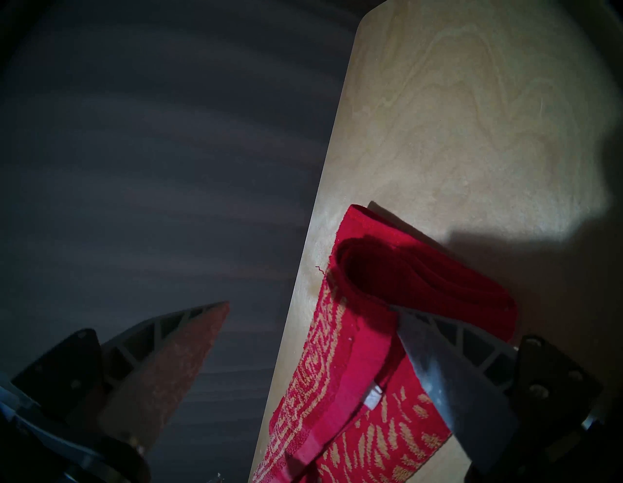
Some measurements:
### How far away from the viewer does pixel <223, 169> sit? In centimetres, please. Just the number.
71

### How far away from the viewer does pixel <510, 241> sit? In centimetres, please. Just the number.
10

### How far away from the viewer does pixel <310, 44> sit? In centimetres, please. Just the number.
66

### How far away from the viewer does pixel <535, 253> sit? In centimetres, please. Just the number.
9

